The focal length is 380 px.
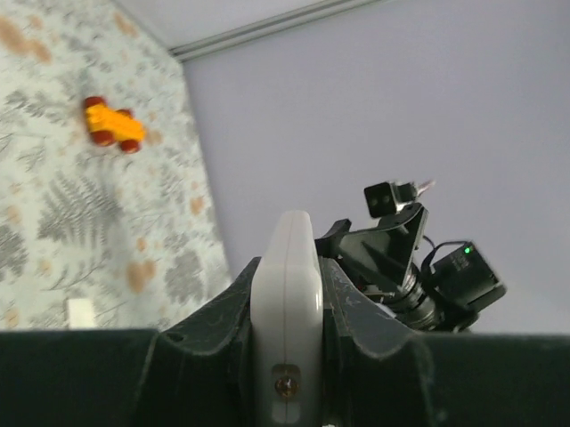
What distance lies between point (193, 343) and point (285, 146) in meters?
0.859

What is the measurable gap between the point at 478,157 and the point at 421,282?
1.770 feet

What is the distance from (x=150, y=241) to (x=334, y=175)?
1.490 ft

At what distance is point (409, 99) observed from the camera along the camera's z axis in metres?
0.861

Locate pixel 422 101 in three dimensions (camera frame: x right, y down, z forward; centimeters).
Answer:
(31.3, -25.3, 85.5)

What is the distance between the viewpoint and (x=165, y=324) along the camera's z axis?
1.904 ft

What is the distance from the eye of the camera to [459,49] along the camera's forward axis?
84.3cm

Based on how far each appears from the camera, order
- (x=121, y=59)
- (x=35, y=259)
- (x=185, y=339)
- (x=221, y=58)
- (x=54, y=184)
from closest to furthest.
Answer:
(x=185, y=339)
(x=35, y=259)
(x=54, y=184)
(x=121, y=59)
(x=221, y=58)

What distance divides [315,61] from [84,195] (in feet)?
2.057

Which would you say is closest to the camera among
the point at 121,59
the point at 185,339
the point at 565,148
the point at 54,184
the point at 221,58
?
the point at 185,339

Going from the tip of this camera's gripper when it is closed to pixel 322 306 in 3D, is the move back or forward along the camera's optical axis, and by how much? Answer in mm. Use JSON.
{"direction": "back", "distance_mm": 51}

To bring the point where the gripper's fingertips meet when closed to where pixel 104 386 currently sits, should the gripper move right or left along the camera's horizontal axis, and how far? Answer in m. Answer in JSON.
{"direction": "left", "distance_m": 0.020}

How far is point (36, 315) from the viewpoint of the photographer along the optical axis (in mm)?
369

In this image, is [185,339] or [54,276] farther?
[54,276]

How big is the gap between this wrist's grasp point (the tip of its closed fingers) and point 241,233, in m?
0.785

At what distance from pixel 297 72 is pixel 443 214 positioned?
0.472 m

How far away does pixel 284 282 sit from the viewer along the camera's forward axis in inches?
3.38

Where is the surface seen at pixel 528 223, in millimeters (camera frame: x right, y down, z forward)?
(533, 22, 808)

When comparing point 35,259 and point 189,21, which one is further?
point 189,21

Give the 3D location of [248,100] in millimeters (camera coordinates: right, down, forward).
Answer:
(-88, -271, 929)

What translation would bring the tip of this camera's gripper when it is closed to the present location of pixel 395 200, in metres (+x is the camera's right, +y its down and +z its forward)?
(0.123, -0.035, 0.286)

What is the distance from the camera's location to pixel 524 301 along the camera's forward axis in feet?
2.652

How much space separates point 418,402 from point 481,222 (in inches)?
35.01

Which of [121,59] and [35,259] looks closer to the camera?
[35,259]

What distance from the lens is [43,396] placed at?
0.032 meters

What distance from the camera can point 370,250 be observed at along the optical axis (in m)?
0.347

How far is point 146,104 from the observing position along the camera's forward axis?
701 mm
